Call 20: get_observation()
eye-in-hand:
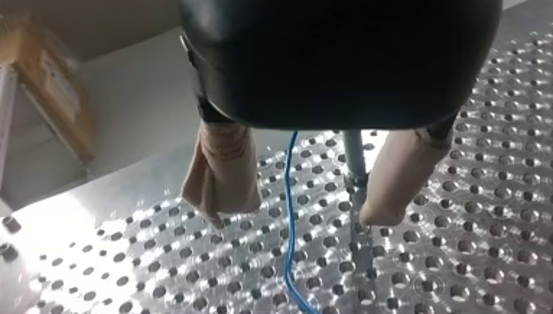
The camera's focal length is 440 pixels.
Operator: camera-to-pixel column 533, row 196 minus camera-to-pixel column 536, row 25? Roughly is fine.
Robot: -13 cm
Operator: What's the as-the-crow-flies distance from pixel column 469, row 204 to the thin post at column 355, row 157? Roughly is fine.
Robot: 7 cm
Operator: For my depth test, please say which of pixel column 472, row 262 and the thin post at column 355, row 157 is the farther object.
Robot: The thin post at column 355, row 157
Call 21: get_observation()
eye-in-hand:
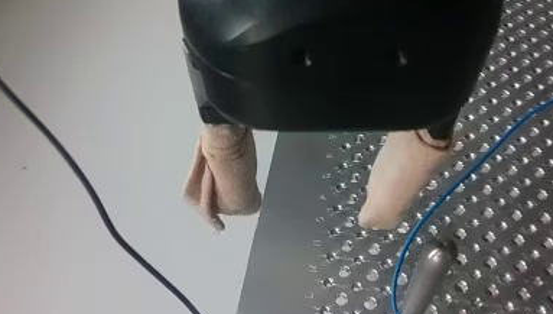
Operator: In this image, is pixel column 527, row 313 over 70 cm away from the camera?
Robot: No
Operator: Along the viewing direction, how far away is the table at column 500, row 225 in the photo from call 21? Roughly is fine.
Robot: 32 cm
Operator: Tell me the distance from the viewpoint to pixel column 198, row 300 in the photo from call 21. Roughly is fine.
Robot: 33 cm
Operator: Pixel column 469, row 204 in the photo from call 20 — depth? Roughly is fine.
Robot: 25 cm
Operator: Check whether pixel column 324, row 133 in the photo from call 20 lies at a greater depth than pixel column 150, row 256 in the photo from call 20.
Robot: Yes
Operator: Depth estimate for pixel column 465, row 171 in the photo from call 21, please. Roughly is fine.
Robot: 35 cm
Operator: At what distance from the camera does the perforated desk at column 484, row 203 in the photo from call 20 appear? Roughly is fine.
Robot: 24 cm
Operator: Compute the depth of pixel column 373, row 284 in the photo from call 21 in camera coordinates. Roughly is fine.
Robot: 31 cm
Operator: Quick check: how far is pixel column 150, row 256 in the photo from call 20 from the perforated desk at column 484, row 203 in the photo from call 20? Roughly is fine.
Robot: 20 cm
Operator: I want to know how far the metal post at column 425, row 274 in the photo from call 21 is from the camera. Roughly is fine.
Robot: 17 cm
